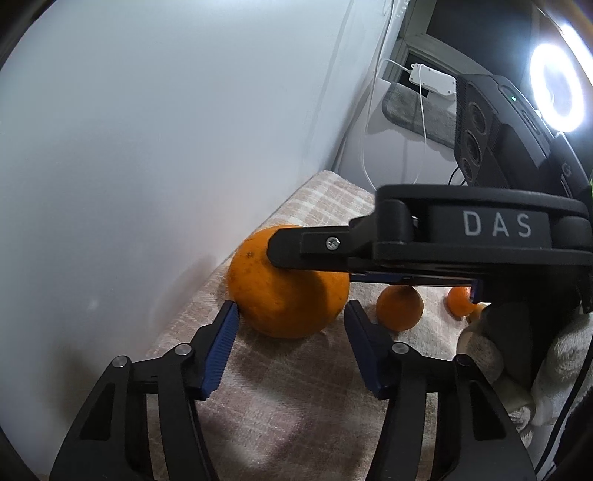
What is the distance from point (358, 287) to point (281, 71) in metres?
0.174

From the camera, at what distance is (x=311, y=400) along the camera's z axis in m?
0.107

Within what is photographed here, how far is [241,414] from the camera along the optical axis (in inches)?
3.65

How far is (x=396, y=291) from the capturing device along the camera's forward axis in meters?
0.151

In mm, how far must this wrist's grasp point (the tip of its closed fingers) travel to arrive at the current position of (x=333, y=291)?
28

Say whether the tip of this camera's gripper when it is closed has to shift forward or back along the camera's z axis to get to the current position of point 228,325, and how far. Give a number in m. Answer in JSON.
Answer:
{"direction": "back", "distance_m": 0.030}

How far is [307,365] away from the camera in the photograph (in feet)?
0.406

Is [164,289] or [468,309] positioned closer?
[164,289]

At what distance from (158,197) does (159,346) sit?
87mm

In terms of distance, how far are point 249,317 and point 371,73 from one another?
1.517 feet

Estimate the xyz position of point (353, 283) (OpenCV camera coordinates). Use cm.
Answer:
(5.3, 3.3, 18.7)

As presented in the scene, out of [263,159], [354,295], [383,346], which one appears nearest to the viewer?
[383,346]

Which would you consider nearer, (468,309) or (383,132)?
(468,309)

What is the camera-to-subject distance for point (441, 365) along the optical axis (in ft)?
0.200

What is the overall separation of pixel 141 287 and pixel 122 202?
4.6 cm

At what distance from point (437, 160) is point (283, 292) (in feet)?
1.443

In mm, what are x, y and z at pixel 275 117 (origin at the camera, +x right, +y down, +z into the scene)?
(-11, -87, 137)

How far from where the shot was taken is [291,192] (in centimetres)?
26.4

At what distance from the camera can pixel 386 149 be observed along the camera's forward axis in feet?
1.328

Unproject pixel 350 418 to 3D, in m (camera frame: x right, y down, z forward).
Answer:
(0.034, 0.101, 0.102)

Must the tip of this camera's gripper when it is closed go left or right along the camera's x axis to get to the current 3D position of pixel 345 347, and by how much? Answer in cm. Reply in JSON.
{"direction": "right", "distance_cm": 3.7}

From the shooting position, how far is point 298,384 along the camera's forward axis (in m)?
0.114

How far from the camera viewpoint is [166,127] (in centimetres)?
6.6

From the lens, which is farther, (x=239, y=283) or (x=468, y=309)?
(x=468, y=309)

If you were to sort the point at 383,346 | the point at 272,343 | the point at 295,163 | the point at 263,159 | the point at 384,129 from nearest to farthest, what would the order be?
the point at 383,346
the point at 272,343
the point at 263,159
the point at 295,163
the point at 384,129

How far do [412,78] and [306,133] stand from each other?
364mm

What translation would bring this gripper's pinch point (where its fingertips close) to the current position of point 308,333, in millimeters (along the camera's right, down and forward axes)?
(9, 14, -11)
